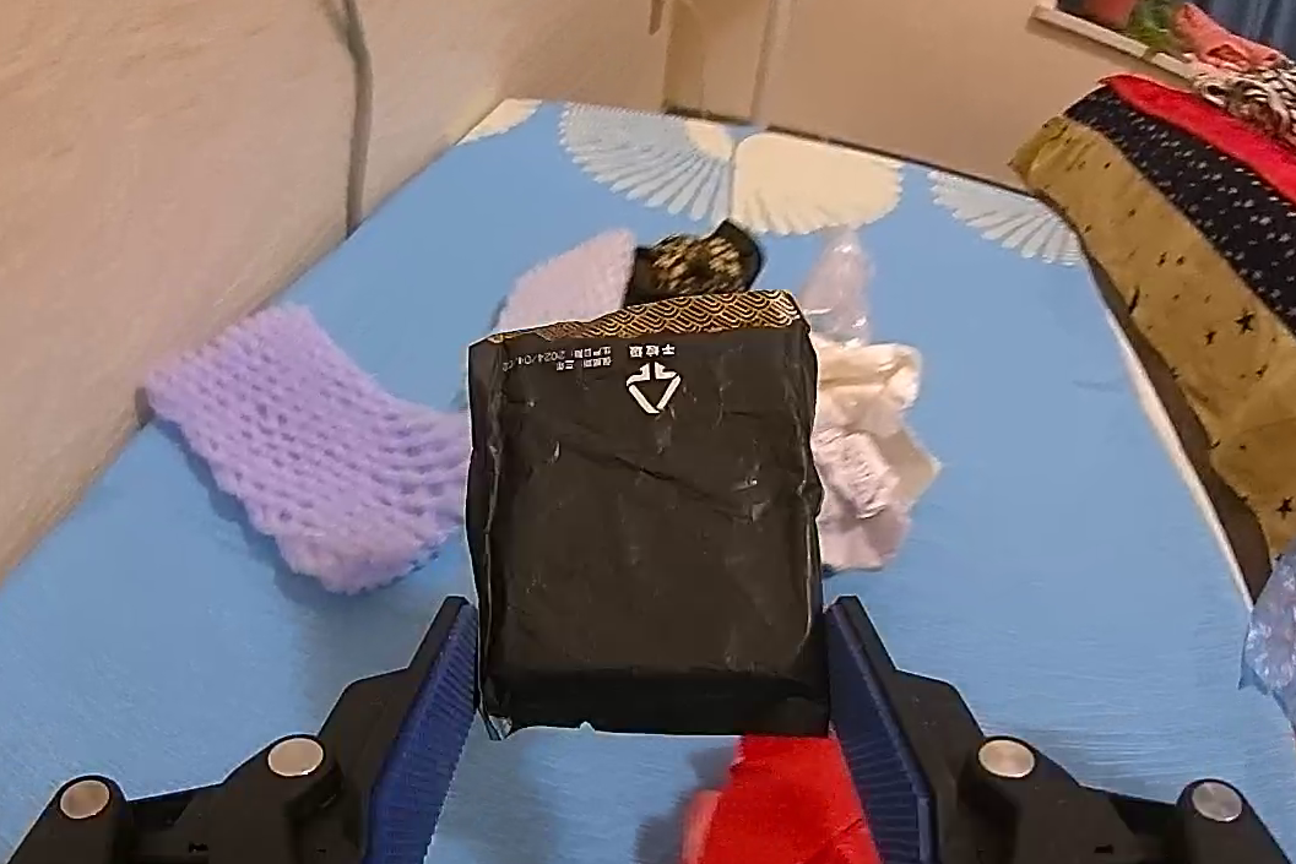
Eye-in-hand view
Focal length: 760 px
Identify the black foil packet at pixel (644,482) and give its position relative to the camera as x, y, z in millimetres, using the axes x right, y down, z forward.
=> [-2, 10, 127]
